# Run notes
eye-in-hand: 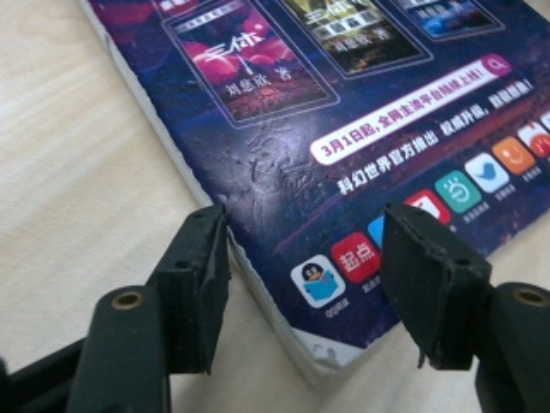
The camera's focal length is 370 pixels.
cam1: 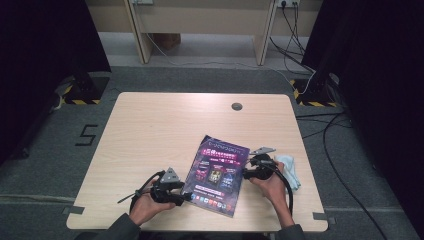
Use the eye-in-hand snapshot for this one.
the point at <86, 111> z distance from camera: 5 inches
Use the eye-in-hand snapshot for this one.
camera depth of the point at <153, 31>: 5 inches
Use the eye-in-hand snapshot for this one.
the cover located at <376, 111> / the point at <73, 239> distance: 4 inches
